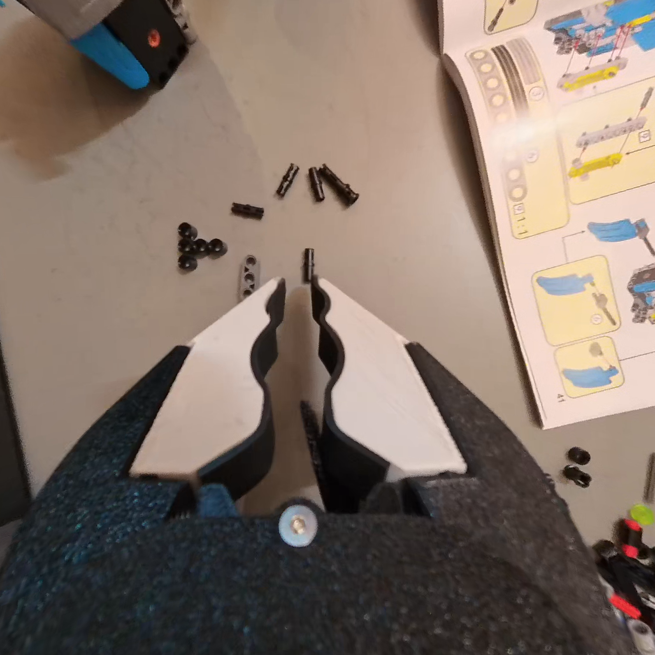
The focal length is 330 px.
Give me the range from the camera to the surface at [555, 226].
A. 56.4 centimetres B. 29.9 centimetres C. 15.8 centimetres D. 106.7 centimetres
C. 15.8 centimetres
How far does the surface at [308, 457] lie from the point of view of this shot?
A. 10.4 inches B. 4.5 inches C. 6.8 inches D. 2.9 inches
C. 6.8 inches
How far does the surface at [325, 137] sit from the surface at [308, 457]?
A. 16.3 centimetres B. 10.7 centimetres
A. 16.3 centimetres
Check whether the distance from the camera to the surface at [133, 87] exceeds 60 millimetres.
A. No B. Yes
B. Yes
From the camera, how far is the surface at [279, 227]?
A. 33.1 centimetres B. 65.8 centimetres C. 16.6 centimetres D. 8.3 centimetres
C. 16.6 centimetres
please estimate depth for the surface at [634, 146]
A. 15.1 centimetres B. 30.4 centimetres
A. 15.1 centimetres
